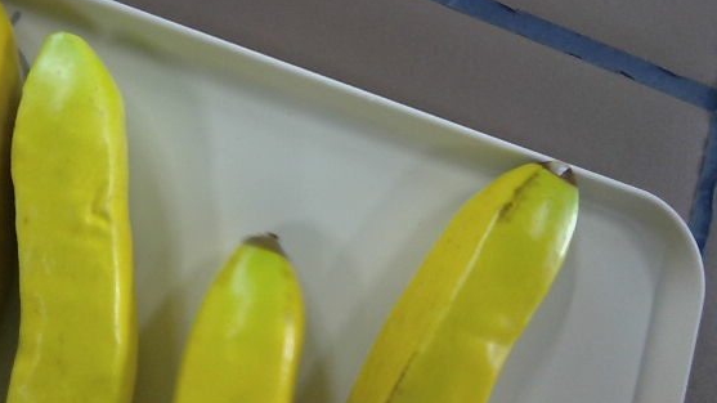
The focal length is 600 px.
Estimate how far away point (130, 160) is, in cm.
20.4
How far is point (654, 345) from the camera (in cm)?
22.4
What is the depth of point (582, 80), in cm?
23.7
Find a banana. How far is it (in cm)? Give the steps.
Location: (426, 379)
Opposite edges: (408, 285), (516, 340)
Size in the image = sqrt((516 - 408)^2 + (340 - 285)^2) = 121 px
Real size: about 3.6 cm
Depth = focal length * real size / size in the image = 600 * 3.6 / 121 = 17.9 cm
